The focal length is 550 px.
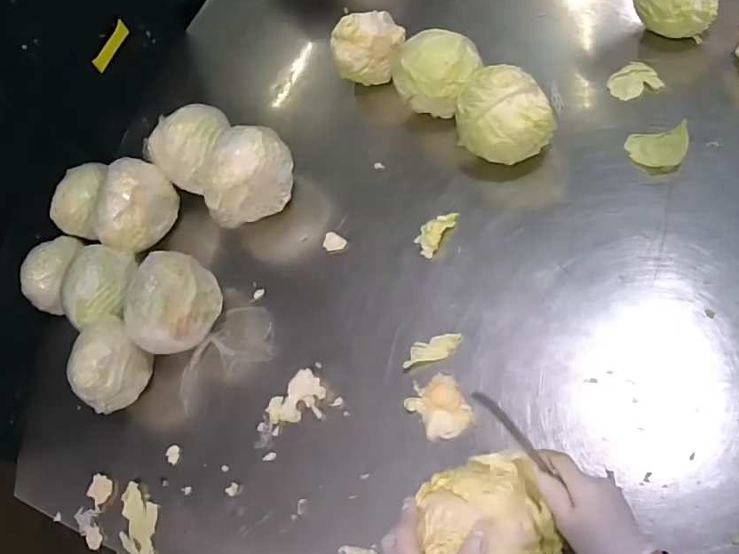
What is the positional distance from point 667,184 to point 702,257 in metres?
0.112

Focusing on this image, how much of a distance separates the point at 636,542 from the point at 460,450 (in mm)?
233

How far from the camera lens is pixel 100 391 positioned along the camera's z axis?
672 millimetres

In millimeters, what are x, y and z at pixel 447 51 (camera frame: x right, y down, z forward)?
(89, -296, 667)

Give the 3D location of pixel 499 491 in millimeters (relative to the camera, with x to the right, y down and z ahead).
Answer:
(109, 185, 435)

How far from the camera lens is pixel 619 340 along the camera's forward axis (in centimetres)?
55.0

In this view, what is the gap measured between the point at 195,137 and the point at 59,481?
1.900 ft

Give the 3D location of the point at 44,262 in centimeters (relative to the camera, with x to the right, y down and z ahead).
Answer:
(-54.5, -4.2, 79.1)

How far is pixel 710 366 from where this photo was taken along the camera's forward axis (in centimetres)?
50.1

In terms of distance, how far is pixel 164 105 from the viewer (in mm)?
1036

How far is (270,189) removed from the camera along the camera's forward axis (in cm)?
73.9

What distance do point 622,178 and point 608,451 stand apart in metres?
0.347

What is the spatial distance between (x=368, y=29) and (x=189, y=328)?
1.602 feet

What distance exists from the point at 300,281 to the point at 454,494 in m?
0.377

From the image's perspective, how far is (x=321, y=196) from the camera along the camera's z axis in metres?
0.792

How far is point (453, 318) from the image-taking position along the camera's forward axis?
2.067 feet

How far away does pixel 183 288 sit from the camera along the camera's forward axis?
66.7 centimetres

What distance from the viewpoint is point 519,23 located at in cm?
81.2
